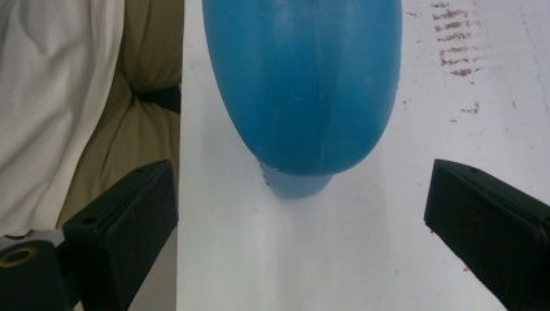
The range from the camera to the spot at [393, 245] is 21.5 centimetres.
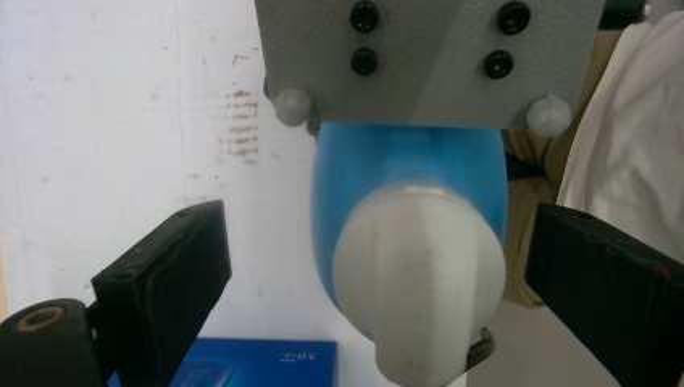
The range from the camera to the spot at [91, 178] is 35.8 centimetres.
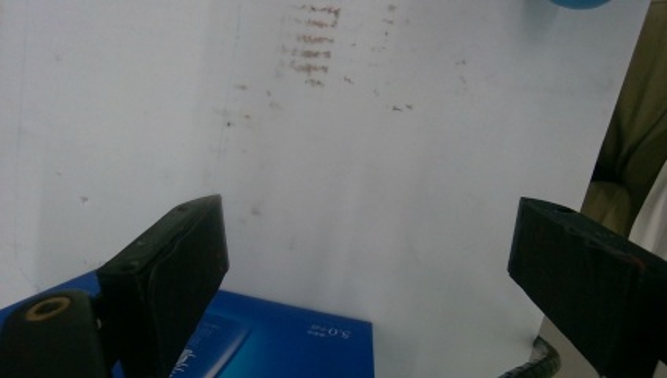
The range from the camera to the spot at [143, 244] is 7.2 centimetres.
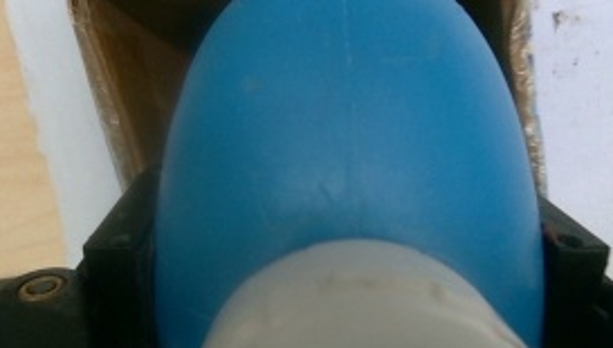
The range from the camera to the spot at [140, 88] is 13.5 centimetres.
